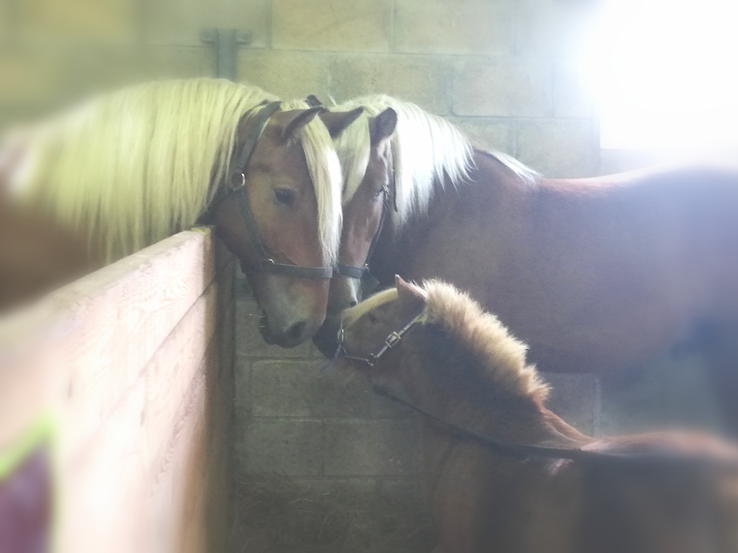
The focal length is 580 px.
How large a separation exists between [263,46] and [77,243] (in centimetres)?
101

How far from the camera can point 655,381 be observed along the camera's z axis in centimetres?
208

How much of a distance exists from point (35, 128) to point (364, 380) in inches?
42.5

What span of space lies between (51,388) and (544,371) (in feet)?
5.50

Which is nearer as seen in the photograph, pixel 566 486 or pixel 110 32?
pixel 566 486

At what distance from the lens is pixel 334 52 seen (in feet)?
6.72

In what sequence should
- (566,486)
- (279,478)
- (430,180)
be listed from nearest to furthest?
(566,486) < (430,180) < (279,478)

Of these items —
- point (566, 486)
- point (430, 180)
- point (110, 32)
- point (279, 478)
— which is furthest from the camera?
point (279, 478)

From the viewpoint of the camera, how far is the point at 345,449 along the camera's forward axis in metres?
2.10

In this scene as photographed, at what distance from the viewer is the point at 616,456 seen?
960 millimetres

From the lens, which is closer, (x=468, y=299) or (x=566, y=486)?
(x=566, y=486)

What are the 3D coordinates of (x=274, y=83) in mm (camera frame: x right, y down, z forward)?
(-334, -686, 2045)

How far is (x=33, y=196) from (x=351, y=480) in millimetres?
1403

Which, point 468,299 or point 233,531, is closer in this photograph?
point 468,299

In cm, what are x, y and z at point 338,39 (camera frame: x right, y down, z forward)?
(-11, -84, 205)

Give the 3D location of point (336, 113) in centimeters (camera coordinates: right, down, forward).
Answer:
(-9, -44, 156)

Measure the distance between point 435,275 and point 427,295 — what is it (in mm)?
413

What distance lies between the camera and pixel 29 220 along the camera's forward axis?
1.30m

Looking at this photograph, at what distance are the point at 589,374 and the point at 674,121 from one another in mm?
1043

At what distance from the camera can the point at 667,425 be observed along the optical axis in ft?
6.91

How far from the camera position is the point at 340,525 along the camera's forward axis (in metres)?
1.97

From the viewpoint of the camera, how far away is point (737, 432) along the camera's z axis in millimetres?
1690

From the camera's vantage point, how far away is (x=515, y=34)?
2109 mm
